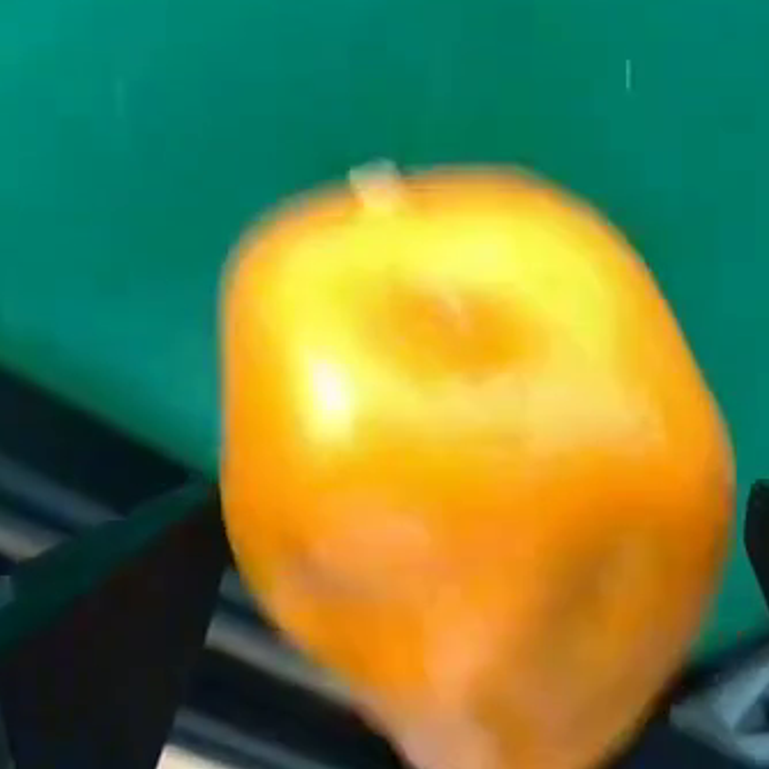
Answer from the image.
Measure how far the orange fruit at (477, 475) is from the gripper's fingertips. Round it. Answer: Distance is 1 inch.
